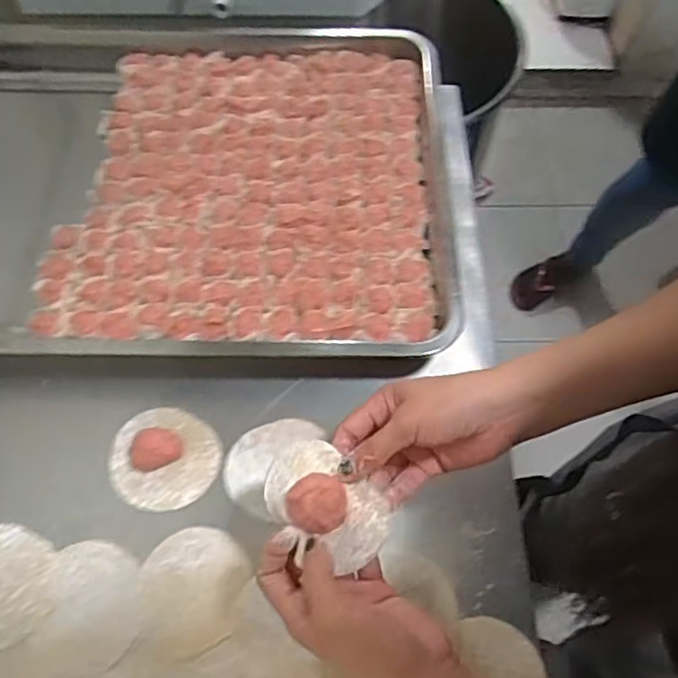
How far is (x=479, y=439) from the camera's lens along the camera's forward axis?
397 mm

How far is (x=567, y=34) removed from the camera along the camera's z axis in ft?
5.928

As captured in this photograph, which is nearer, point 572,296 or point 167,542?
point 167,542

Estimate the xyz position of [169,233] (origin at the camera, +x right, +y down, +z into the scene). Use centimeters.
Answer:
(-15.5, -9.7, 58.3)

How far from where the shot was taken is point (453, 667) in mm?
345

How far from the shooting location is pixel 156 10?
2.763 ft

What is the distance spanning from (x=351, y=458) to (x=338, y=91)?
435 mm

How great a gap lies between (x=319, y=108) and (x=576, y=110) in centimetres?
143.6

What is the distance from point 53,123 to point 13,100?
0.048m

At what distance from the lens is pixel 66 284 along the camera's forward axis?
555 mm

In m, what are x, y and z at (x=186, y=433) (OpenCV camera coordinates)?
(-0.125, 0.077, 0.524)

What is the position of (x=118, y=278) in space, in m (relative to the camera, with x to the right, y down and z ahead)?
(-0.192, -0.053, 0.559)

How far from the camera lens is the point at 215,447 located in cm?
51.8

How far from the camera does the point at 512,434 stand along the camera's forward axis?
39.4 centimetres

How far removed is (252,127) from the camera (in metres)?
0.650

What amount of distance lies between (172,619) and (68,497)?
0.687 ft

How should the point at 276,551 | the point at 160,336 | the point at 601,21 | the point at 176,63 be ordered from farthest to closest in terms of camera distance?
the point at 601,21
the point at 176,63
the point at 160,336
the point at 276,551

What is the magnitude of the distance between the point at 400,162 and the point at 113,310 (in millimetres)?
305

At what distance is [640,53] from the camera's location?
1.721 meters

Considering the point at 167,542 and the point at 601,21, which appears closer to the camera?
the point at 167,542

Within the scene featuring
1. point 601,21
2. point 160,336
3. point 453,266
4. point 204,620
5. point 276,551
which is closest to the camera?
point 276,551

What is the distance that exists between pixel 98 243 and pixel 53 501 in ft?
0.847

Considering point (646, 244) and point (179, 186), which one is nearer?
point (179, 186)
